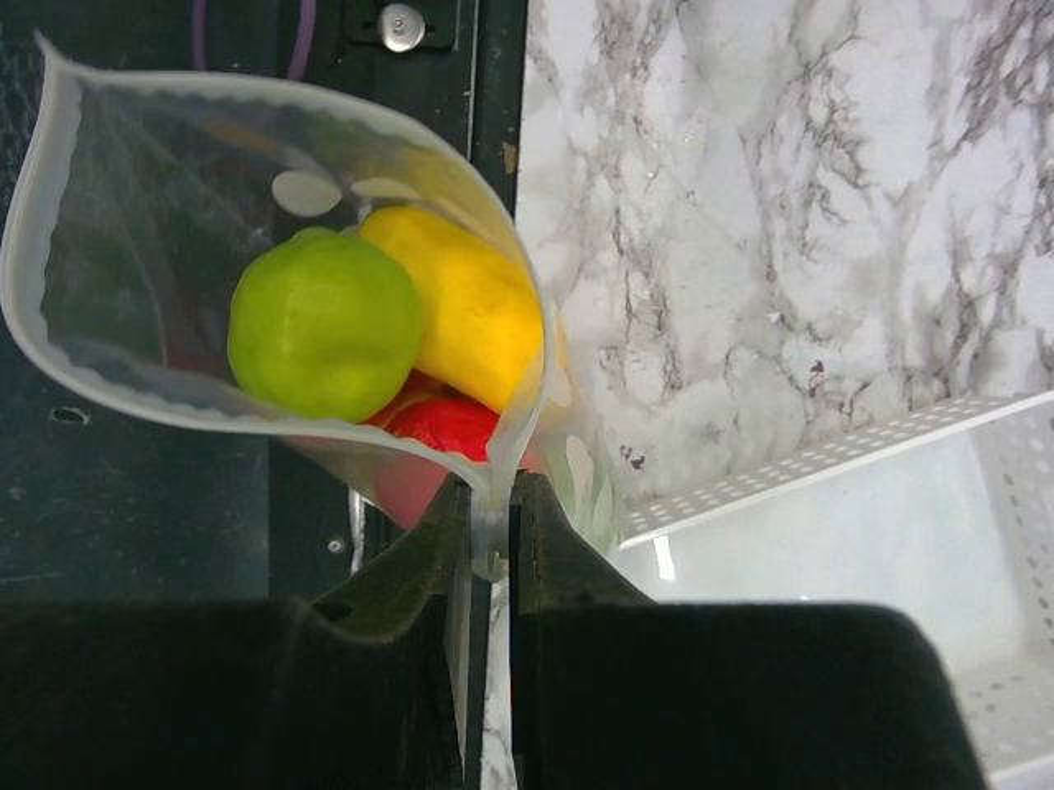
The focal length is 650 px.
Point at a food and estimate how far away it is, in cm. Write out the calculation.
Pixel: (323, 338)
Edges: (289, 408), (361, 240)
Size in the image = √((361 − 289)² + (408 − 240)²) = 183 px
Physical size ≈ 5.9 cm
Distance = focal length × physical size ÷ size in the image = 650 × 5.9 ÷ 183 = 21.0 cm
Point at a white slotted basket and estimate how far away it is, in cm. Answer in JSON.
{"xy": [1005, 690], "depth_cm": 42.4}
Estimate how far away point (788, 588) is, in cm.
44.5
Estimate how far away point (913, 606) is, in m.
0.446
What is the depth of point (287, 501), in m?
0.437
